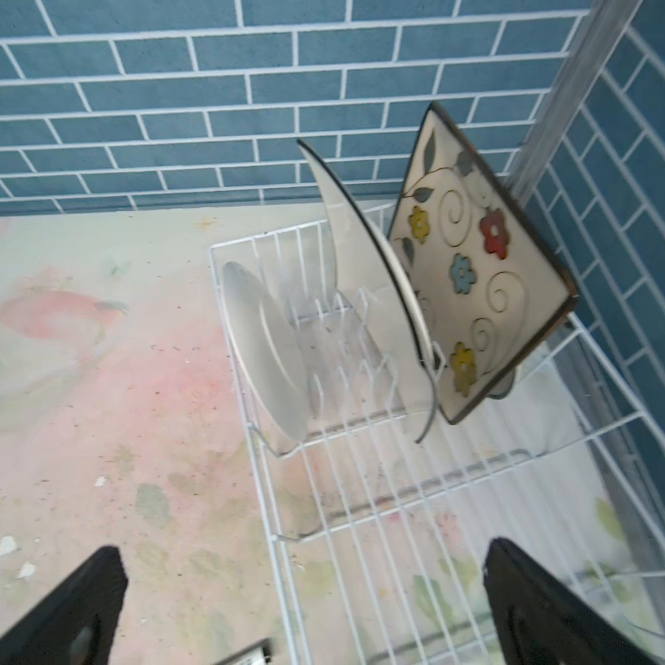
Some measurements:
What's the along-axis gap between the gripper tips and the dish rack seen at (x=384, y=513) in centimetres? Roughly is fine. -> roughly 21 cm
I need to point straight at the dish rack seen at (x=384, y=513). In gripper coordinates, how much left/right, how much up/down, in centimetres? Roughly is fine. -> right: 9 cm / down: 23 cm
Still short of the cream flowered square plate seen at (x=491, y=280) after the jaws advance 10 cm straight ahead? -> yes
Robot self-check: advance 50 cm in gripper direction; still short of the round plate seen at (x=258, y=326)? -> no
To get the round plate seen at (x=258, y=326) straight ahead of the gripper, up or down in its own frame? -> down
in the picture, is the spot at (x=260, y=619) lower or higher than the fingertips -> lower
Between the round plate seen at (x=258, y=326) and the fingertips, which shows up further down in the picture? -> the fingertips
